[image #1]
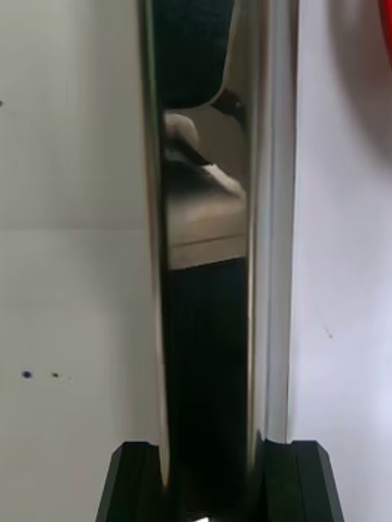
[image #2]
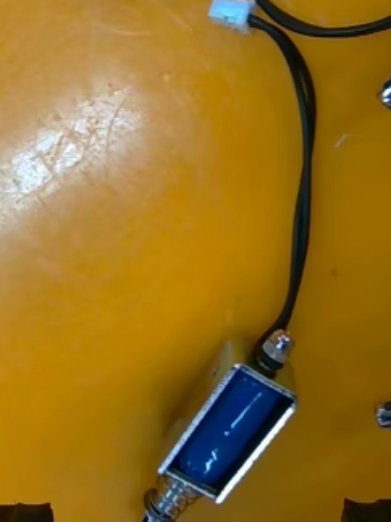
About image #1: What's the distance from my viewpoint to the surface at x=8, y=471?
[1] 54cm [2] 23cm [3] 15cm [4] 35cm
[3]

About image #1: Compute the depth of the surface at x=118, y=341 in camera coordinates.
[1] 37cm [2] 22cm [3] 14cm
[3]

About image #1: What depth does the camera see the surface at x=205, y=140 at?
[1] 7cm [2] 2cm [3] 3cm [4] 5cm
[1]

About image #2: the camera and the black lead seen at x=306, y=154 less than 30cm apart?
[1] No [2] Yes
[2]

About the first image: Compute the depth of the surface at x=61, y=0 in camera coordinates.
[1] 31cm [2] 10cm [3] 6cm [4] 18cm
[2]

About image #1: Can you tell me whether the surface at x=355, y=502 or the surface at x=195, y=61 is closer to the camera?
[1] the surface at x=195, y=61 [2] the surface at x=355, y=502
[1]

